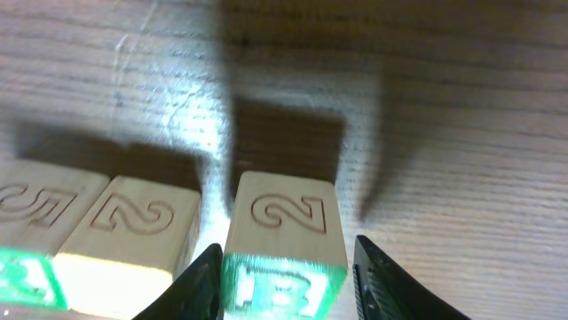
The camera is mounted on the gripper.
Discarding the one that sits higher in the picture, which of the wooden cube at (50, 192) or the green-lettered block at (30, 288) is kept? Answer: the green-lettered block
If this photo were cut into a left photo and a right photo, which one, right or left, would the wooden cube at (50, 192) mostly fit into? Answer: left
